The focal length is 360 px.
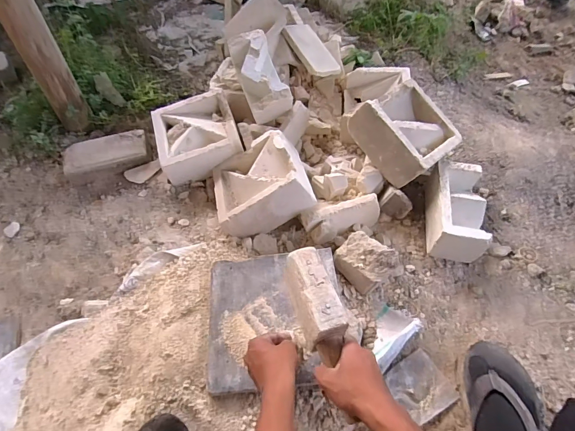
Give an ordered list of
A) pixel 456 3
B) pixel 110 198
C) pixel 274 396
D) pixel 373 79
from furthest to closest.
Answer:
pixel 456 3 → pixel 373 79 → pixel 110 198 → pixel 274 396

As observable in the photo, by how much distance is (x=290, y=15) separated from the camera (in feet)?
3.905

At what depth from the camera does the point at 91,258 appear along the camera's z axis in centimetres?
83.8

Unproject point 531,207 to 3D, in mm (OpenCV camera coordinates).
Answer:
(580, -20, 872)

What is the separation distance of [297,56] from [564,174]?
0.777 metres

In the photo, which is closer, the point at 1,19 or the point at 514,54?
the point at 1,19

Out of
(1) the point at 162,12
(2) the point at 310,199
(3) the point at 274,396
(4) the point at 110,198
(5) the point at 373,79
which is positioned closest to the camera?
(3) the point at 274,396

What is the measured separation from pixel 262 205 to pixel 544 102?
128.0cm

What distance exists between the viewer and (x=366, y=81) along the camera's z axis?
1.057 meters

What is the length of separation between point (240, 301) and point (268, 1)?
85.5cm

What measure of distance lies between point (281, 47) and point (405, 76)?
37.2cm

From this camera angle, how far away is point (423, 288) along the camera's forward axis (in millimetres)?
773

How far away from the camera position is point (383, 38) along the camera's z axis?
50.24 inches

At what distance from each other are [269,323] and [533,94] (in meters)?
1.432

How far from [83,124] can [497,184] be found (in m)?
1.126

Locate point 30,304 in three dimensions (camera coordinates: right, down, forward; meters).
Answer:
(-0.551, 0.191, 0.781)

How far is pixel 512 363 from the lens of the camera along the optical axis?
65.1 cm

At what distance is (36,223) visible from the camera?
898mm

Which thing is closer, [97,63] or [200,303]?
[200,303]

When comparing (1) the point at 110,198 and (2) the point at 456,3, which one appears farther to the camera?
(2) the point at 456,3

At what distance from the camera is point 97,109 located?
107.8 cm

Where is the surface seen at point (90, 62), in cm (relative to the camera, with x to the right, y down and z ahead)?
(-59.0, -45.8, 107.9)

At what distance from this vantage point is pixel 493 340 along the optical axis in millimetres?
702
